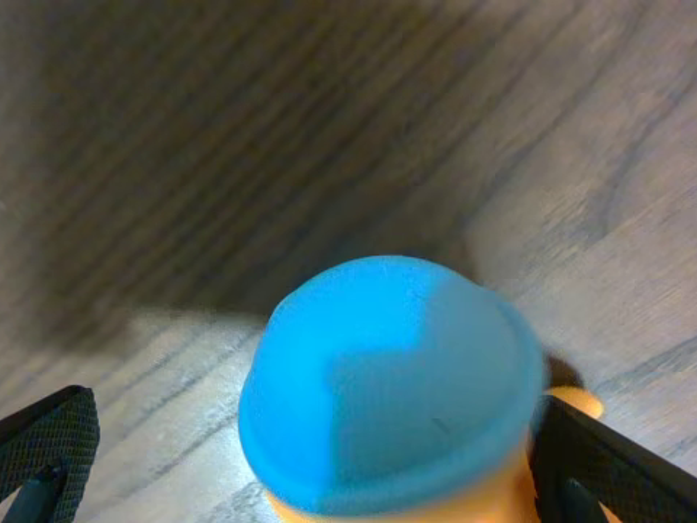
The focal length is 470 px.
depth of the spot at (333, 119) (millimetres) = 106
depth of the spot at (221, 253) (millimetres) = 110
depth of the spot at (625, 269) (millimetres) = 117
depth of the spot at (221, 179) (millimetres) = 107
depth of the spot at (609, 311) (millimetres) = 119
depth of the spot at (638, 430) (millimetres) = 126
